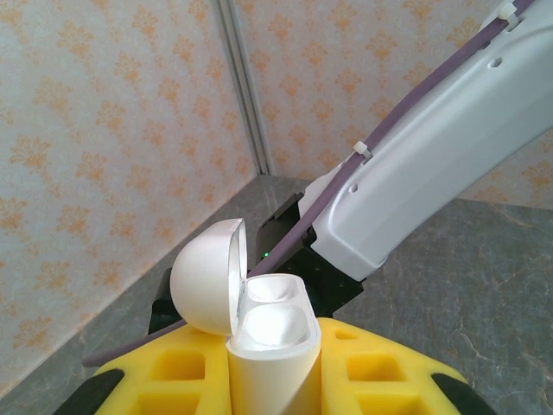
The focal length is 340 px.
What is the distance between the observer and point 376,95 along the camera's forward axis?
27.13 inches

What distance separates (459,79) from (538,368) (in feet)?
1.22

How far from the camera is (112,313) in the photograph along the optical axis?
0.59 meters

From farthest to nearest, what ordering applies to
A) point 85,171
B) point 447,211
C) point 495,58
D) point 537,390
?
point 447,211, point 85,171, point 537,390, point 495,58

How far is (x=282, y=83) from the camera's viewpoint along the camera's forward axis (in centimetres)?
79.1

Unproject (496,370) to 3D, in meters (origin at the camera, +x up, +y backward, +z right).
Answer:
(-0.184, -0.382, 0.254)

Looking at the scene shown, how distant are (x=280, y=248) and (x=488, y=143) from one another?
0.13 metres

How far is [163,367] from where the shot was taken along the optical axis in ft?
0.22

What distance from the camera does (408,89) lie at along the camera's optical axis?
2.128 feet

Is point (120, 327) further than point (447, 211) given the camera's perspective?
No

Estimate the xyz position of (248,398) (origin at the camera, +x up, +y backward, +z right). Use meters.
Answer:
(-0.037, -0.066, -0.005)

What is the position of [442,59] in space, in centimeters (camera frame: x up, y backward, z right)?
(26.1, -59.1, 29.9)

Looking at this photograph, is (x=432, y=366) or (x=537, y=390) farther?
(x=537, y=390)

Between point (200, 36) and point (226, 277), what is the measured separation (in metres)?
0.78

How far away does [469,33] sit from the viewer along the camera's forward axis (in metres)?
0.55

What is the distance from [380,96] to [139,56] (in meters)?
0.47

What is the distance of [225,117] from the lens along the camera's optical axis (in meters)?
0.83

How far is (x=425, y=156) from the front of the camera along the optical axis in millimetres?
185

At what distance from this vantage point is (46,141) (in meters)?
0.52

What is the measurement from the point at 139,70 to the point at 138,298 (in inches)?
16.44

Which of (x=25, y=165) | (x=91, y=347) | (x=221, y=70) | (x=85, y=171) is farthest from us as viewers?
(x=221, y=70)

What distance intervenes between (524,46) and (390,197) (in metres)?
0.10

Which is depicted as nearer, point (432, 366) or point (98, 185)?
point (432, 366)
